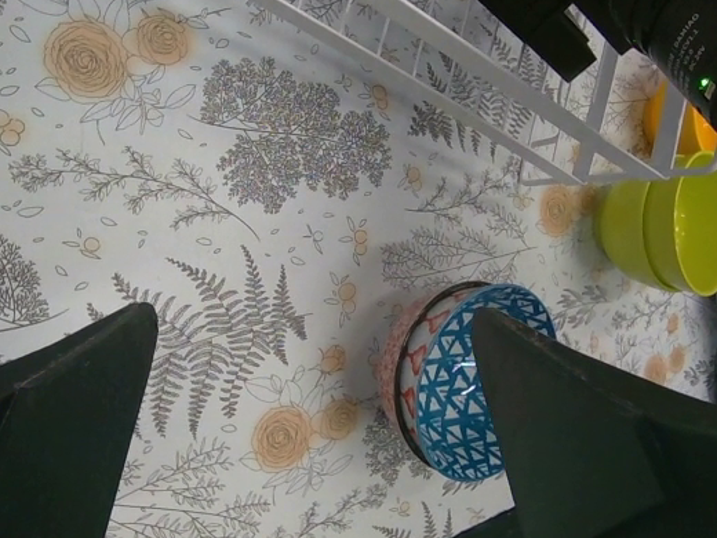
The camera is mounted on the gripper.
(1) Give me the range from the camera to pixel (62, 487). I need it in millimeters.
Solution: About 95 mm from the camera.
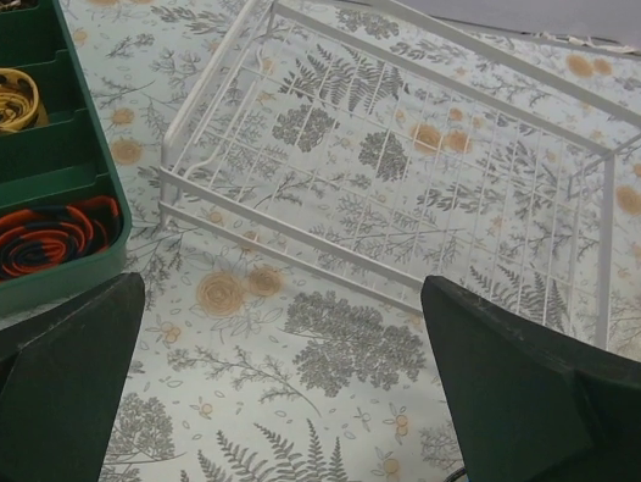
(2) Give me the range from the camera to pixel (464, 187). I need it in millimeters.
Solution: About 525 mm from the camera.
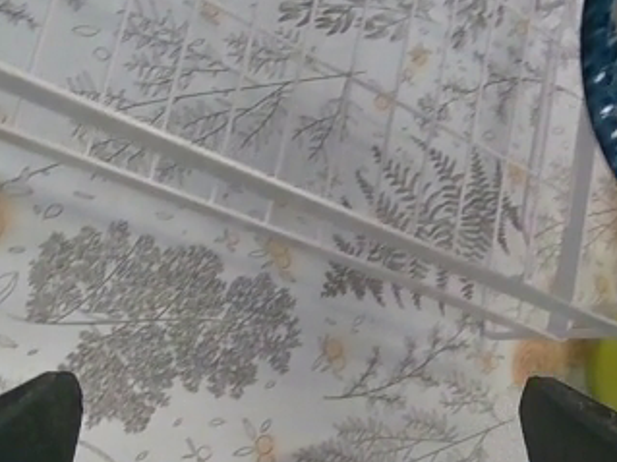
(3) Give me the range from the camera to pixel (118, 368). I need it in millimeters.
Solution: About 321 mm from the camera.
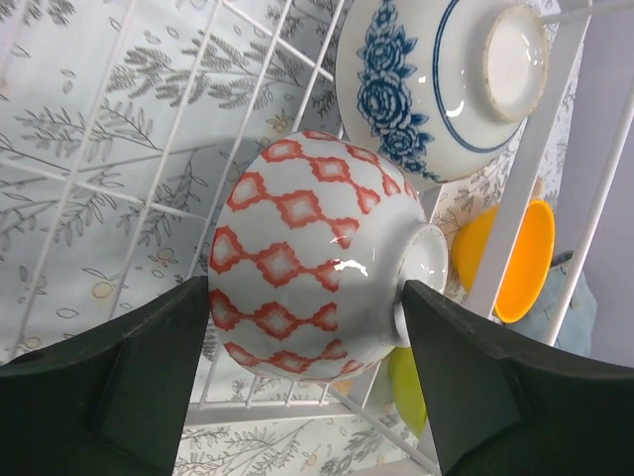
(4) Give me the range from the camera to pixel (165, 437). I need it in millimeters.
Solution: About 106 mm from the camera.
